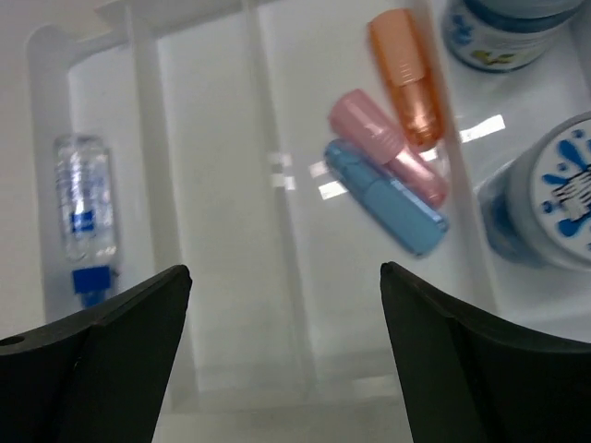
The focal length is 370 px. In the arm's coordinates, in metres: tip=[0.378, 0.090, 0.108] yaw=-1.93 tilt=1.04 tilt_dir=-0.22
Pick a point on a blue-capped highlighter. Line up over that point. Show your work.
Blue-capped highlighter: pixel (409, 221)
Where the gripper would land: (320, 273)
Error right in the picture ≈ 0.055 m
Error up in the picture ≈ 0.028 m
Picture right, in the arm's axes = (cos(yaw), sin(yaw)) = (cos(-1.93), sin(-1.93)) = (-0.352, -0.936)
Picture up, in the arm's axes = (-sin(yaw), cos(yaw)) = (0.936, -0.352)
Move = error right × picture right + error up × picture up = 0.055 × (-0.352, -0.936) + 0.028 × (0.936, -0.352) = (0.007, -0.061) m
New position = tip + move = (0.378, 0.090) + (0.007, -0.061) = (0.385, 0.029) m
Distance to move = √(0.007² + (-0.061)²) = 0.061 m
Already lined up (within 0.02 m)? 0.061 ≥ 0.02, so no
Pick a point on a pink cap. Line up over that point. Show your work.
Pink cap: pixel (357, 120)
Where the gripper would land: (320, 273)
Error right in the picture ≈ 0.028 m
Error up in the picture ≈ 0.090 m
Picture right, in the arm's axes = (cos(yaw), sin(yaw)) = (cos(-1.93), sin(-1.93)) = (-0.352, -0.936)
Picture up, in the arm's axes = (-sin(yaw), cos(yaw)) = (0.936, -0.352)
Move = error right × picture right + error up × picture up = 0.028 × (-0.352, -0.936) + 0.090 × (0.936, -0.352) = (0.074, -0.058) m
New position = tip + move = (0.378, 0.090) + (0.074, -0.058) = (0.452, 0.032) m
Distance to move = √(0.074² + (-0.058)²) = 0.094 m
Already lined up (within 0.02 m)? 0.094 ≥ 0.02, so no
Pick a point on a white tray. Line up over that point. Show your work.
White tray: pixel (210, 94)
Where the gripper would land: (320, 273)
Error right in the picture ≈ -0.074 m
Error up in the picture ≈ 0.125 m
Picture right, in the arm's axes = (cos(yaw), sin(yaw)) = (cos(-1.93), sin(-1.93)) = (-0.352, -0.936)
Picture up, in the arm's axes = (-sin(yaw), cos(yaw)) = (0.936, -0.352)
Move = error right × picture right + error up × picture up = -0.074 × (-0.352, -0.936) + 0.125 × (0.936, -0.352) = (0.143, 0.025) m
New position = tip + move = (0.378, 0.090) + (0.143, 0.025) = (0.521, 0.115) m
Distance to move = √(0.143² + 0.025²) = 0.145 m
Already lined up (within 0.02 m)? 0.145 ≥ 0.02, so no
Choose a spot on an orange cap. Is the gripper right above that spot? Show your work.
Orange cap: pixel (392, 29)
Where the gripper would land: (320, 273)
Error right in the picture ≈ 0.052 m
Error up in the picture ≈ 0.144 m
Picture right, in the arm's axes = (cos(yaw), sin(yaw)) = (cos(-1.93), sin(-1.93)) = (-0.352, -0.936)
Picture up, in the arm's axes = (-sin(yaw), cos(yaw)) = (0.936, -0.352)
Move = error right × picture right + error up × picture up = 0.052 × (-0.352, -0.936) + 0.144 × (0.936, -0.352) = (0.116, -0.099) m
New position = tip + move = (0.378, 0.090) + (0.116, -0.099) = (0.494, -0.009) m
Distance to move = √(0.116² + (-0.099)²) = 0.153 m
Lined up (within 0.02 m)? 0.153 ≥ 0.02, so no
